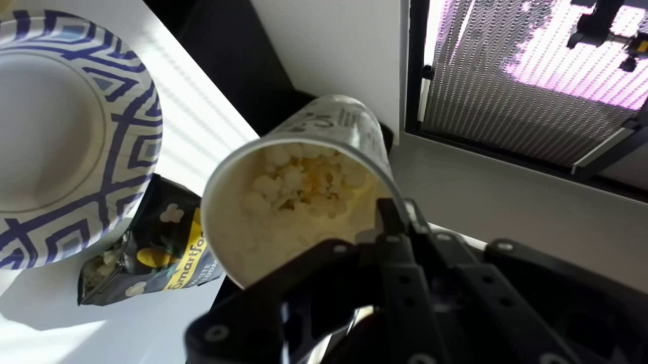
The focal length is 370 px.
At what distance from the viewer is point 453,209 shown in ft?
3.460

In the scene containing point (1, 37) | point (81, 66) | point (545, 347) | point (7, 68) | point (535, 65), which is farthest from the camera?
point (535, 65)

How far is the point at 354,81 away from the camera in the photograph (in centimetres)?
89.2

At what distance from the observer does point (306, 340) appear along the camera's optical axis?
0.350ft

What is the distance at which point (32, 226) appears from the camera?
23.7cm

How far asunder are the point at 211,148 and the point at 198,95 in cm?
6.7

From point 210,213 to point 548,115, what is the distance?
86.1 centimetres

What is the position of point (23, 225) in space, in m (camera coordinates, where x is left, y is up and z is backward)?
(0.190, -0.026, -0.233)

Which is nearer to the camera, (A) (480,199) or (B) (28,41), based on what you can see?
(B) (28,41)

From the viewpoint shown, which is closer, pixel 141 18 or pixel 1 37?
pixel 1 37

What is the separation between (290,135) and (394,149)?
40.13 inches

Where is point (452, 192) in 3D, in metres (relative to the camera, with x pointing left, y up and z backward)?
(-0.362, -0.027, -1.067)

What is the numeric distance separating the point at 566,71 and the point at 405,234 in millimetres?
714

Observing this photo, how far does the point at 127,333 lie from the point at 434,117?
874 mm

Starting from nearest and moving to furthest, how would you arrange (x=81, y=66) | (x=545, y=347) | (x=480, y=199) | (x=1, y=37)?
(x=545, y=347) < (x=1, y=37) < (x=81, y=66) < (x=480, y=199)

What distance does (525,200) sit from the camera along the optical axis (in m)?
1.020

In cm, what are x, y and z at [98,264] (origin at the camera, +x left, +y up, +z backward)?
(18.1, -6.4, -29.4)

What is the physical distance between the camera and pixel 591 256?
3.119 feet

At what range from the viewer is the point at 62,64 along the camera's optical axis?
220 millimetres

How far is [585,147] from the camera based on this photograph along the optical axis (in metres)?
0.871

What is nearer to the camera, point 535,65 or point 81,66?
point 81,66

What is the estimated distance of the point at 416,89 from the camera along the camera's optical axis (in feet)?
2.983

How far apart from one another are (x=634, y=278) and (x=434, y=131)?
24.22 inches
